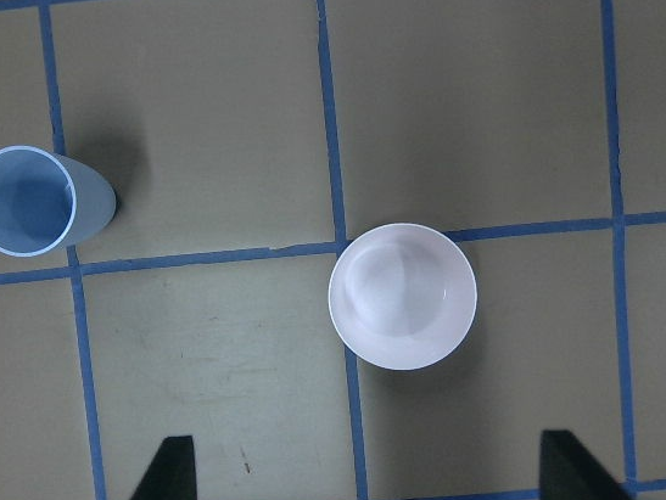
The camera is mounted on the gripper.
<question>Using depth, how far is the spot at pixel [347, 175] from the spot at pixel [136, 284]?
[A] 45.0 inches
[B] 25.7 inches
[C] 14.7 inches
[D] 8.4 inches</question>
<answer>D</answer>
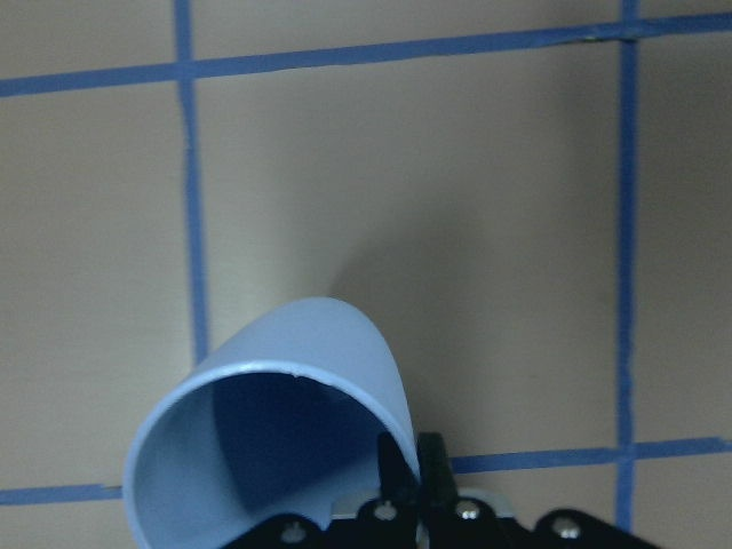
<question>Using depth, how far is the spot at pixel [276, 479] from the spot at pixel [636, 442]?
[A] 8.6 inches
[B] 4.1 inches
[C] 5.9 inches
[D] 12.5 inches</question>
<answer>A</answer>
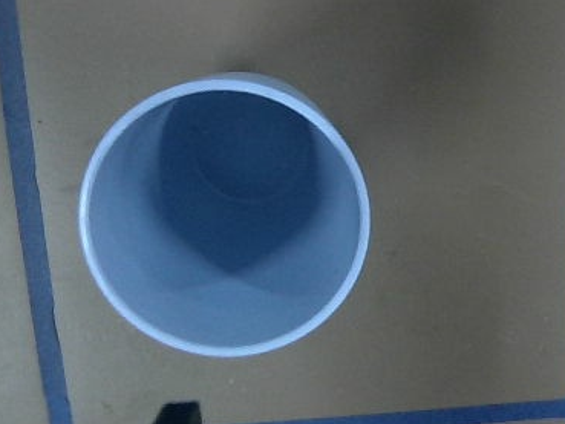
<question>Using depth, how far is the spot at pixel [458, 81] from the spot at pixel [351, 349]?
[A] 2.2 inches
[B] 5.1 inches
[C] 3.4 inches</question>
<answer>B</answer>
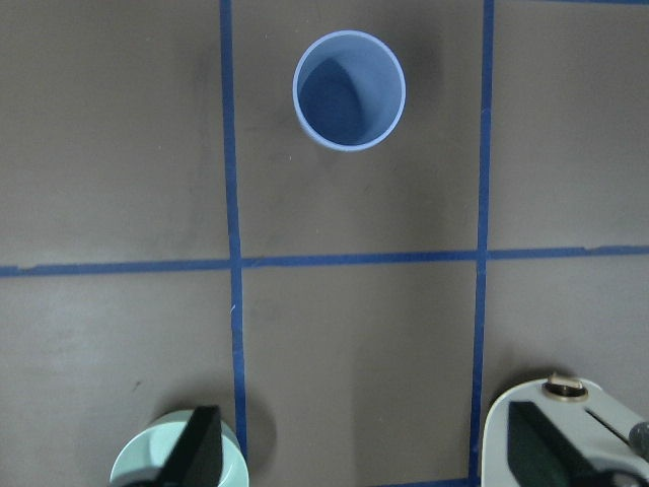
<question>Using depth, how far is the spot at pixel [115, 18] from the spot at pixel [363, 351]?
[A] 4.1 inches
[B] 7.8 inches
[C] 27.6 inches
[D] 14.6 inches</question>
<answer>D</answer>
